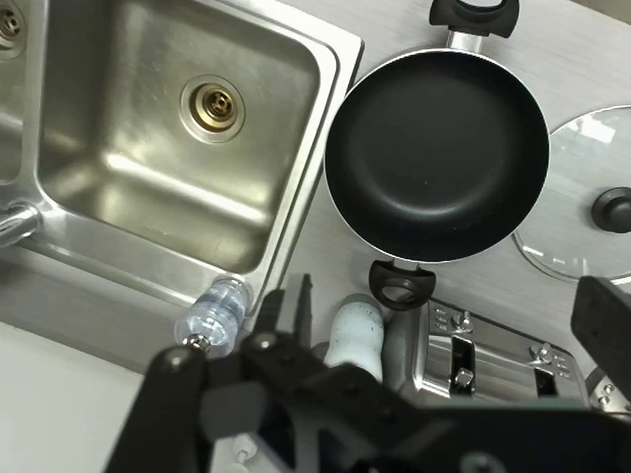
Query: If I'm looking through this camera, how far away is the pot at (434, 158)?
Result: Approximately 63 cm.
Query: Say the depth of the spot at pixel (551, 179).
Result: Approximately 61 cm.
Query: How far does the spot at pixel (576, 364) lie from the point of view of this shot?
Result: Approximately 68 cm.
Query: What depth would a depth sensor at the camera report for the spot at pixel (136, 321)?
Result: Approximately 87 cm.
